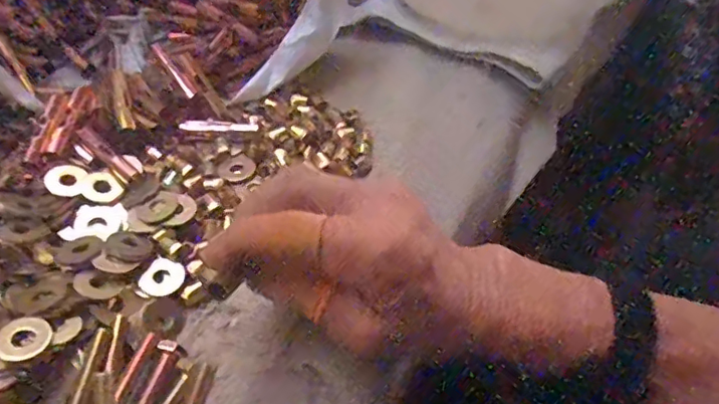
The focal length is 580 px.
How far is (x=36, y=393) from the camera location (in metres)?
0.237

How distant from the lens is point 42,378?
0.239 m

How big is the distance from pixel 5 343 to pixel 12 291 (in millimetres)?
28

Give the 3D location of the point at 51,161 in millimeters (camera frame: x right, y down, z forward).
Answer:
(-163, -22, 307)

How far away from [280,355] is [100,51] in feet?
0.762

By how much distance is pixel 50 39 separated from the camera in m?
0.362

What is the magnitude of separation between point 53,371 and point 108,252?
5.9 centimetres

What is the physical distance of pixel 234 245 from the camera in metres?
0.239

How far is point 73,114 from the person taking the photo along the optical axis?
0.317 meters

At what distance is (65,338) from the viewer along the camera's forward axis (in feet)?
0.816

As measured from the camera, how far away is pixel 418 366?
0.284 metres

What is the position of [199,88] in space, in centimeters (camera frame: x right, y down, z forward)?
(-9.7, -6.8, 34.9)

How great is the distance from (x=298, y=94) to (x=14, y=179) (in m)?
0.170

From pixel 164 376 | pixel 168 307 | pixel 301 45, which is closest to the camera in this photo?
pixel 164 376

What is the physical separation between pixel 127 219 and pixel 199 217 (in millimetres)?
35

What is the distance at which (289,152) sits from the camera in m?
0.339

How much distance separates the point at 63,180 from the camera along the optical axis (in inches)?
11.65

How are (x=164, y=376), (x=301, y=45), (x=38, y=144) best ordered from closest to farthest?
(x=164, y=376)
(x=38, y=144)
(x=301, y=45)

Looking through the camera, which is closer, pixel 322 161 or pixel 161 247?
pixel 161 247

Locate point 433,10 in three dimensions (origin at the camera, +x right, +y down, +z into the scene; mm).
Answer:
(50, -131, 396)

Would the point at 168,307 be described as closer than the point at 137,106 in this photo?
Yes

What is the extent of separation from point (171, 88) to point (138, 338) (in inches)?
6.02
